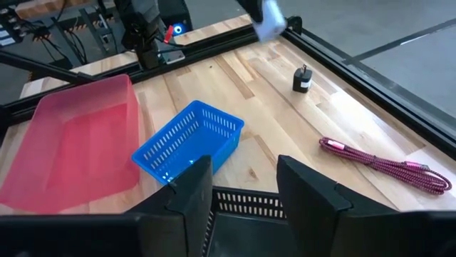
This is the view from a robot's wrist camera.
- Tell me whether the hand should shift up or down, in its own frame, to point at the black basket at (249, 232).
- Move down.
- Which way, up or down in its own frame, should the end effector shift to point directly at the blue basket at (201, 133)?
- Move the gripper down.
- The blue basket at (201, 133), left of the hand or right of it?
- Easy: left.
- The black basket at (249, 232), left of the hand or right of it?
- Easy: right.
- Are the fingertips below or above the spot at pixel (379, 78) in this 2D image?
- In the 2D image, the fingertips are below the spot at pixel (379, 78).
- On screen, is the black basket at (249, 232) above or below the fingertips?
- The black basket at (249, 232) appears below the fingertips in the picture.
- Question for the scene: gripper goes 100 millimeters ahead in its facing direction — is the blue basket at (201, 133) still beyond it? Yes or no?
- yes
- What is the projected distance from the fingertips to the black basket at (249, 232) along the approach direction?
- About 143 millimeters.
